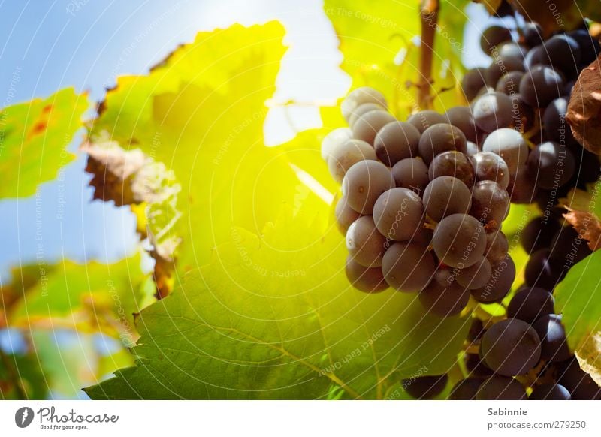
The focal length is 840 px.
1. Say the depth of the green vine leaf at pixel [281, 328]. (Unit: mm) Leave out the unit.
234
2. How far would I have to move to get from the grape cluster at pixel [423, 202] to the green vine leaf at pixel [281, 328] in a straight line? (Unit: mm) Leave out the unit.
56
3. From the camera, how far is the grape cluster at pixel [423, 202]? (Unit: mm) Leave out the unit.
207
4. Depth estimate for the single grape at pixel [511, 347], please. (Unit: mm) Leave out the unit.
215
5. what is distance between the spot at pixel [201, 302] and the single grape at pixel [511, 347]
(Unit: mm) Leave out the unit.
83
